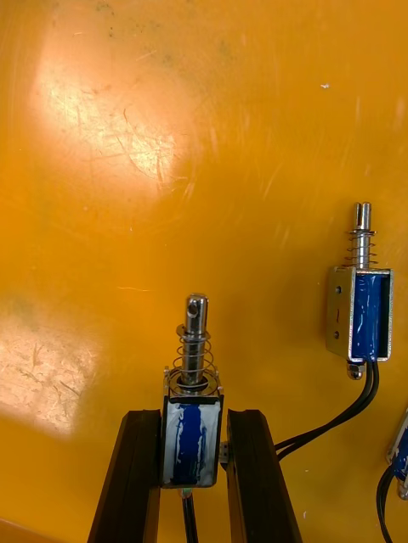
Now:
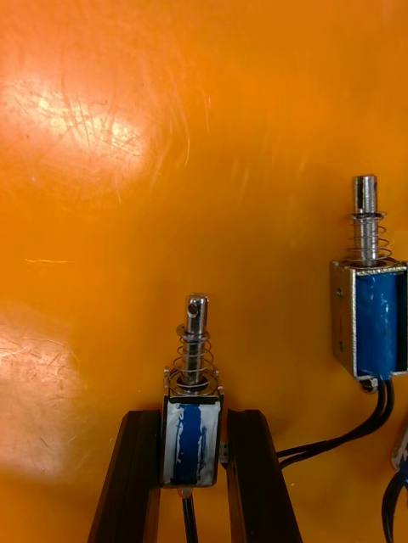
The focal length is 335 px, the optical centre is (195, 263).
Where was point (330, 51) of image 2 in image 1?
[354, 155]
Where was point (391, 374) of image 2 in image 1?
moved
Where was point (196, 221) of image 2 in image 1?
[248, 270]
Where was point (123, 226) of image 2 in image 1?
[195, 271]
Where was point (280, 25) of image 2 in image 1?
[319, 136]
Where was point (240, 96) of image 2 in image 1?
[287, 184]
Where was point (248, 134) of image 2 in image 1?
[291, 211]
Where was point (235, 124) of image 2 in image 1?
[281, 203]
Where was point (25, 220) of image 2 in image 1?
[124, 263]
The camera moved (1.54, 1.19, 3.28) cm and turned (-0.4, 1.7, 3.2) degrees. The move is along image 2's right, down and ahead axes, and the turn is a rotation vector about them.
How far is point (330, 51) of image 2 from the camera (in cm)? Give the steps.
In image 1: (354, 155)
Lens distortion: small
Corrected for the turn = (354, 155) rotated by (0.4, -1.7, -3.2) degrees = (336, 146)
Shift in y = 146 - 51 = 95 px
Pixels from centre = 146 - 263 = -117 px
Depth = (focal length * move down - pixels from centre * move ahead) / shift = (335 * 1.19 - (-117) * 3.28) / 95 = (398.65 - (-383.76)) / 95 = 782.41 / 95 = 8.2 cm
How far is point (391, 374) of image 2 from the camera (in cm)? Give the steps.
In image 1: it moved, so can't triangulate
Depth ≈ 8.3 cm
